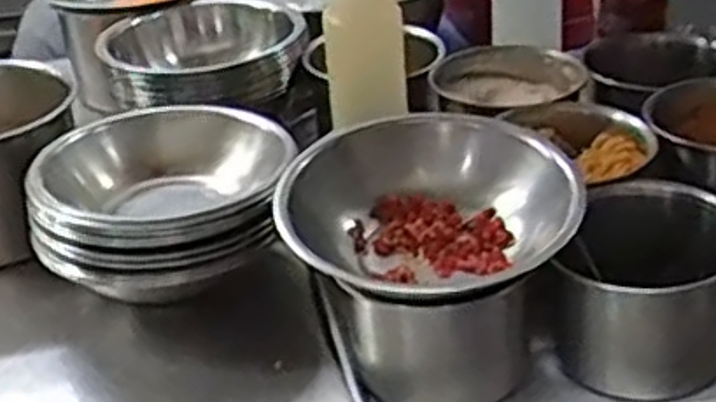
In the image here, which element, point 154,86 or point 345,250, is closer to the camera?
point 345,250

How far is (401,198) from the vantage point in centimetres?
61.4

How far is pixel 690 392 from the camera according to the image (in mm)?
569

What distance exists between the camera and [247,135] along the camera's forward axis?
723 millimetres

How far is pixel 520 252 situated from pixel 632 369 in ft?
0.296

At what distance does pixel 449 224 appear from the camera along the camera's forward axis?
1.983ft

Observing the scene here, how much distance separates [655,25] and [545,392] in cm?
38.7

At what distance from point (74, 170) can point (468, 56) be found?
32.4cm

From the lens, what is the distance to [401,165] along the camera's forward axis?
0.603m

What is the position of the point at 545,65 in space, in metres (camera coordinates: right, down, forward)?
(0.150, -0.109, 0.805)

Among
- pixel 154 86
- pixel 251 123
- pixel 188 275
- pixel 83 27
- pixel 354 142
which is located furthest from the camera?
pixel 83 27

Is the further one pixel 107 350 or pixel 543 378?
pixel 107 350

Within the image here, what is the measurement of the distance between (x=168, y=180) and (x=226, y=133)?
0.175 ft

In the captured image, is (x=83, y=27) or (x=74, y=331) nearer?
(x=74, y=331)

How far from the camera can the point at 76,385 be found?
0.631 m

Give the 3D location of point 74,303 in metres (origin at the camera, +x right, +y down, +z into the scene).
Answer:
(-0.199, 0.072, 0.721)

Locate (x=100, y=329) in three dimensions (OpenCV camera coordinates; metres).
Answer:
(-0.173, 0.086, 0.690)

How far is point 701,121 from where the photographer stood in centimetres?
72.3

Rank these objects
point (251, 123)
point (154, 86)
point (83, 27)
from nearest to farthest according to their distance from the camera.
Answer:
point (251, 123) < point (154, 86) < point (83, 27)

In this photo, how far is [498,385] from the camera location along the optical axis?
0.598 metres

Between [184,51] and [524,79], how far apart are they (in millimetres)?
301

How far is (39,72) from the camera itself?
812mm

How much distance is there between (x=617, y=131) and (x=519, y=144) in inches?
4.70
